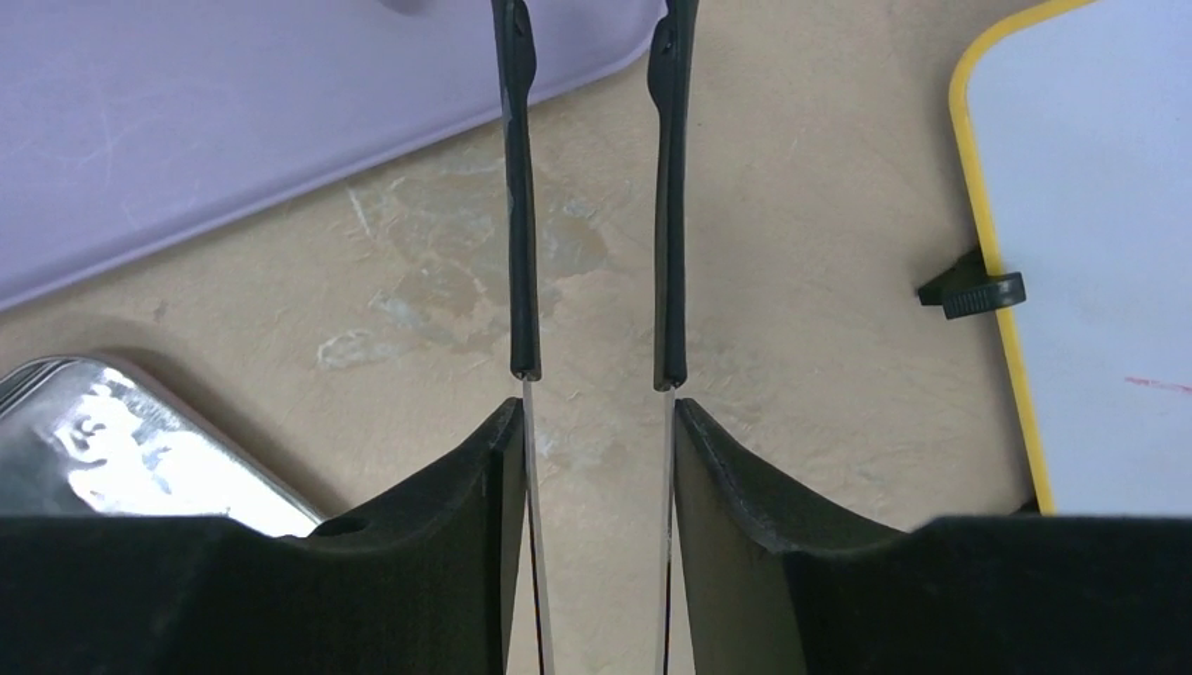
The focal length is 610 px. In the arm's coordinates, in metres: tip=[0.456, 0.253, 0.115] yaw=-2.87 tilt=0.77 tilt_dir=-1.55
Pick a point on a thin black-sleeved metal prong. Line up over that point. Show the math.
Thin black-sleeved metal prong: pixel (672, 362)
Spot straight below the gripper: (544, 348)
Error right in the image ≈ 0.016 m
Error up in the image ≈ 0.013 m, after correcting for the viewing angle (in raw pixels, the point is below the landing spot)
Image right, in the arm's axes = (cos(yaw), sin(yaw)) = (cos(-2.87), sin(-2.87)) = (-0.963, -0.268)
Image up, in the arm's axes = (-sin(yaw), cos(yaw)) = (0.268, -0.963)
Move = error right × image right + error up × image up = 0.016 × (-0.963, -0.268) + 0.013 × (0.268, -0.963) = (-0.012, -0.017) m
Goal = tip + move = (0.456, 0.253) + (-0.012, -0.017) = (0.444, 0.236) m
Distance to move = √((-0.012)² + (-0.017)²) = 0.021 m
Lined up to begin with (within 0.02 m)? 0.021 ≥ 0.02, so no
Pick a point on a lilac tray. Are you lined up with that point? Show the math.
Lilac tray: pixel (187, 108)
Spot straight below the gripper: (544, 348)
Error right in the image ≈ -0.117 m
Error up in the image ≈ 0.084 m
Image right, in the arm's axes = (cos(yaw), sin(yaw)) = (cos(-2.87), sin(-2.87)) = (-0.963, -0.268)
Image up, in the arm's axes = (-sin(yaw), cos(yaw)) = (0.268, -0.963)
Move = error right × image right + error up × image up = -0.117 × (-0.963, -0.268) + 0.084 × (0.268, -0.963) = (0.135, -0.050) m
Goal = tip + move = (0.456, 0.253) + (0.135, -0.050) = (0.591, 0.203) m
Distance to move = √(0.135² + (-0.050)²) = 0.144 m
Lined up (within 0.02 m)? 0.144 ≥ 0.02, so no
